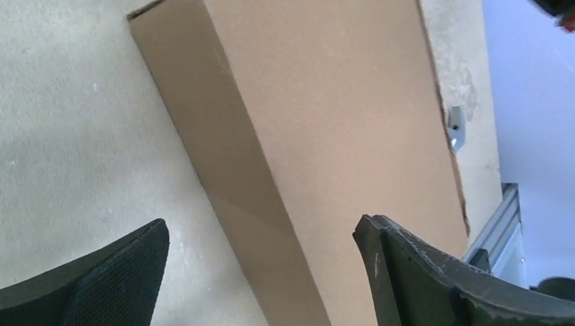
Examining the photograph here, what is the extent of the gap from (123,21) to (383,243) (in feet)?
0.510

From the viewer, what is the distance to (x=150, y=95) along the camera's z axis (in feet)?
0.631

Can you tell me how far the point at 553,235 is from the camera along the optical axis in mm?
648

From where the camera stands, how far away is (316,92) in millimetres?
188

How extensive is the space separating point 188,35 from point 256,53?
0.029 metres

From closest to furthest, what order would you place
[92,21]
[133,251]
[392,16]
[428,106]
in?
[133,251] < [92,21] < [392,16] < [428,106]

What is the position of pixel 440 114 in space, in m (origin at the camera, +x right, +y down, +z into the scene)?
(0.120, -0.038, 0.297)

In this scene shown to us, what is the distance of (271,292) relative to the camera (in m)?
0.224

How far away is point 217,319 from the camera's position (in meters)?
0.222

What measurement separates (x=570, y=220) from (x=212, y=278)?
0.652m

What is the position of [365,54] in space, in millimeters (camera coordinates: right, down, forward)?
(45, -63, 221)

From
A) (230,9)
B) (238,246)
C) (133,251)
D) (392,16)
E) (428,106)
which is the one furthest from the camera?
(428,106)

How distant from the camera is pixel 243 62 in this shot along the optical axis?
0.510 ft

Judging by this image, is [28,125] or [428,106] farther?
[428,106]

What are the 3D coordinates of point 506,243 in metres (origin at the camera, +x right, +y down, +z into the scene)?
(0.354, 0.130, 0.612)

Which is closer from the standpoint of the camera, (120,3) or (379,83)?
(120,3)

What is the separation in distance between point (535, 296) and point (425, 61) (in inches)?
9.19

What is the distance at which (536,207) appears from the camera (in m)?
0.652

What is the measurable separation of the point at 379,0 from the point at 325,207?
13.3 cm

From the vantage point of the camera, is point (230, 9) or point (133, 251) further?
point (230, 9)

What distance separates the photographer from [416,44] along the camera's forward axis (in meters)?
0.266

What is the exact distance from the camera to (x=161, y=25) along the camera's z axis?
0.162m

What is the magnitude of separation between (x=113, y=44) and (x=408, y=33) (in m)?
0.185
